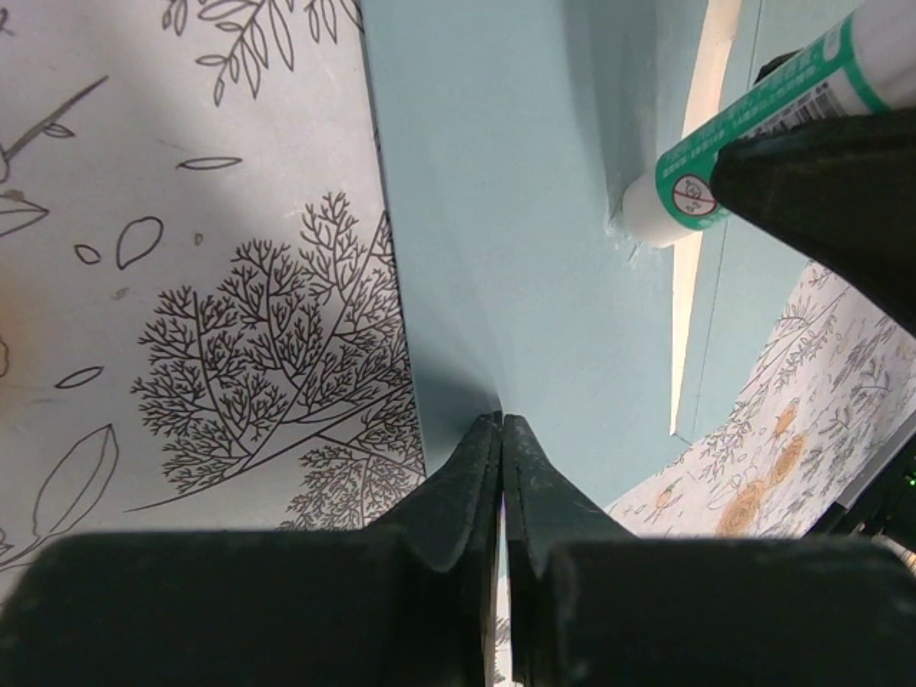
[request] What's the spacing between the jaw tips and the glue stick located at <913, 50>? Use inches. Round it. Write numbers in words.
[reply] four inches
